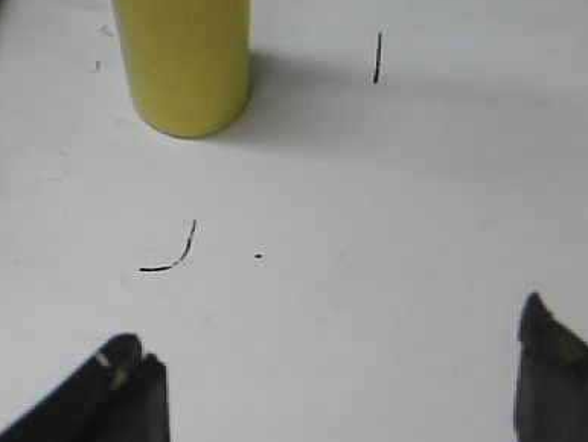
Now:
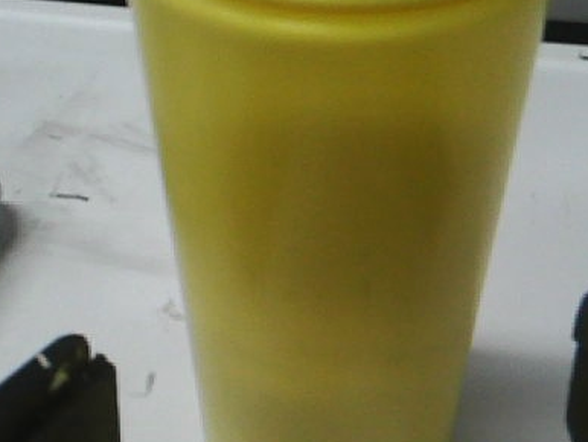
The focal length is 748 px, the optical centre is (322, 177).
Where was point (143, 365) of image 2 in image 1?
[93, 57]
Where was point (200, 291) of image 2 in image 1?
[123, 16]
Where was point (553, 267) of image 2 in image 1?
[320, 16]
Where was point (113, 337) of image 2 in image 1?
[74, 42]
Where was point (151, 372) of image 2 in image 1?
[97, 61]
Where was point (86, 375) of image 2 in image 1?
on the gripper
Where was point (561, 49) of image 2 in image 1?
out of view
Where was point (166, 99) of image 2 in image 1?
out of view
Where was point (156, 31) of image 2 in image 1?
out of view
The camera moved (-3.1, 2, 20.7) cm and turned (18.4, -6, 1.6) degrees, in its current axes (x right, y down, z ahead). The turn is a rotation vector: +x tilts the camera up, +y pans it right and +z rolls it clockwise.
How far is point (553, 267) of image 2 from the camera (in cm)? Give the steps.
Same point in image 1: (320, 16)
Lens distortion: small
With the camera's turn undone = (320, 16) rotated by (-18.4, 6, -1.6) degrees = (398, 258)
Disparity in x = 398 - 553 = -155 px
Pixels from centre = 398 - 322 = 76 px
Depth = (focal length · move right - pixels from centre · move ahead) / disparity = (748 · (-3.1) - 76 · 20.7) / (-155) = (-2318.8 - 1573.2) / (-155) = -3892 / (-155) = 25.1 cm
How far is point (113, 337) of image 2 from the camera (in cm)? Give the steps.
Same point in image 1: (74, 42)
Lens distortion: small
With the camera's turn undone = (74, 42) rotated by (-18.4, 6, -1.6) degrees = (160, 291)
Disparity in x = 160 - 113 = 47 px
Pixels from centre = 160 - 322 = -162 px
Depth = (focal length · move right - pixels from centre · move ahead) / disparity = (748 · (-3.1) - (-162) · 20.7) / 47 = (-2318.8 - (-3353.4)) / 47 = 1034.6 / 47 = 22.0 cm
